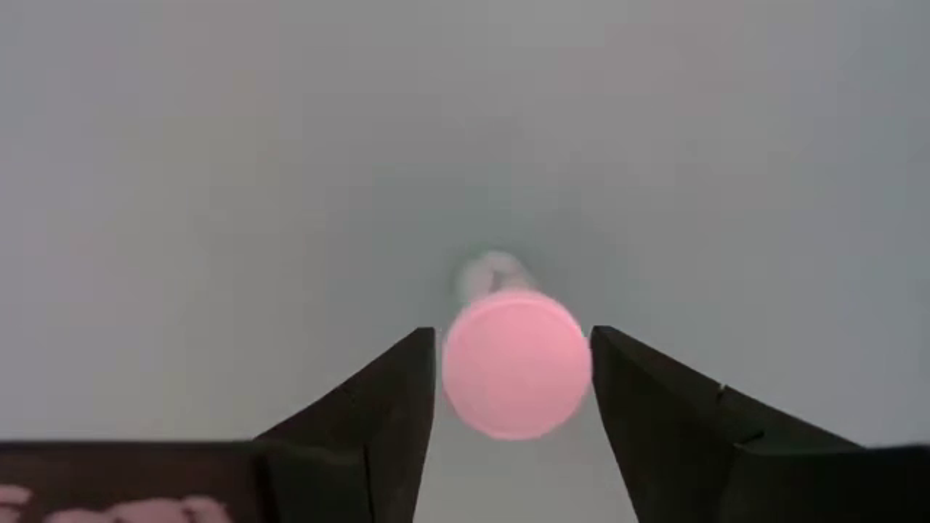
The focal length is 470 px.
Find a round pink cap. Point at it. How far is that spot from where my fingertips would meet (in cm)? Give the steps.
Where the fingertips would meet: at (512, 344), depth ≈ 10.9 cm
Round pink cap: at (515, 362), depth ≈ 7.7 cm
Forward = object depth - fingertip depth = 7.7 - 10.9 = -3.2 cm
Right of the fingertips ≈ -0.3 cm
Down from the fingertips ≈ -0.2 cm
Total distance = √(forward² + right² + down²) = √((-3.2)² + (-0.3)² + (-0.2)²) = 3.2 cm
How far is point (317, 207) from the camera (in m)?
0.13
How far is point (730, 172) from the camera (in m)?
0.13
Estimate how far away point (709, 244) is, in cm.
13.7
